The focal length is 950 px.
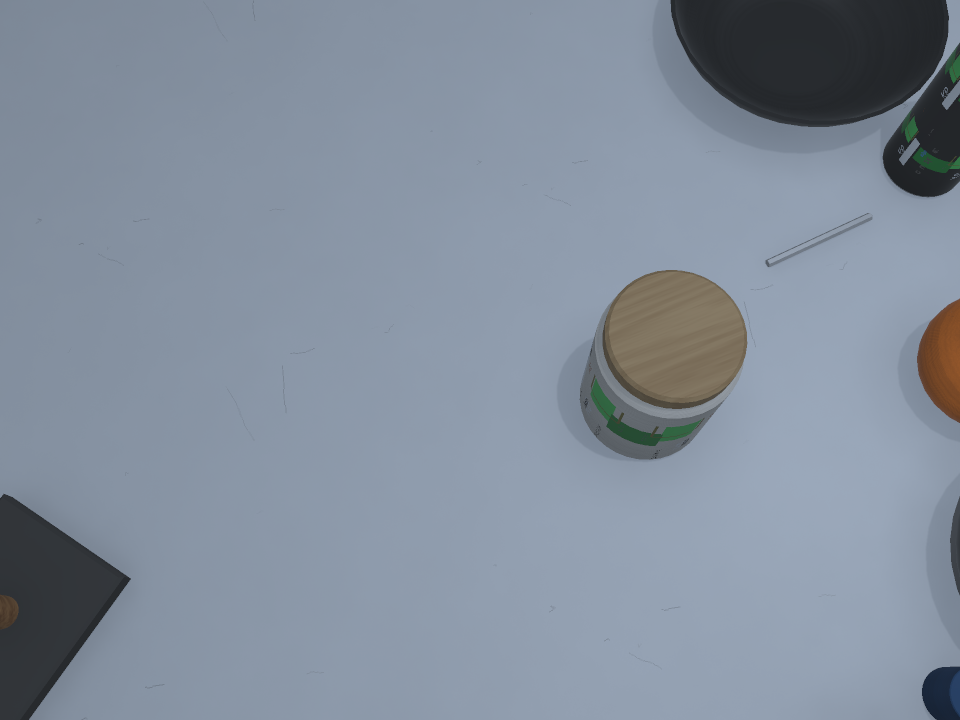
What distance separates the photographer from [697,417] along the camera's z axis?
0.496 meters

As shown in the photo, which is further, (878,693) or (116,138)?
(116,138)

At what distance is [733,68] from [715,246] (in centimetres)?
13.8

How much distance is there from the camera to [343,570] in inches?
22.18

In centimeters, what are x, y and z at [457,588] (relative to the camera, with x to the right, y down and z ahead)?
(-1.3, 13.5, 55.9)

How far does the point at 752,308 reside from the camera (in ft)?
2.017

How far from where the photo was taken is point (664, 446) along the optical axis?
547 millimetres

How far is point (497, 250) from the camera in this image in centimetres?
63.1

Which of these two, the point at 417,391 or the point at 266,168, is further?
the point at 266,168

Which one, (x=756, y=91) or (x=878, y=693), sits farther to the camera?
(x=756, y=91)

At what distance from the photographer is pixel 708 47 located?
0.668m

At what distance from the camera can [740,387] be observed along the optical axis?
0.598 meters

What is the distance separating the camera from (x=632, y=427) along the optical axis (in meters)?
0.521

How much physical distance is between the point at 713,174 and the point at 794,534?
24.6cm

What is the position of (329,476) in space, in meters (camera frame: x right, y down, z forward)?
(-0.092, 0.071, 0.582)

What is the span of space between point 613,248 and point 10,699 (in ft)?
1.473

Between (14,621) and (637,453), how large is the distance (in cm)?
37.2

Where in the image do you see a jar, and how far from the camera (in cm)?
(661, 363), 47.8 cm
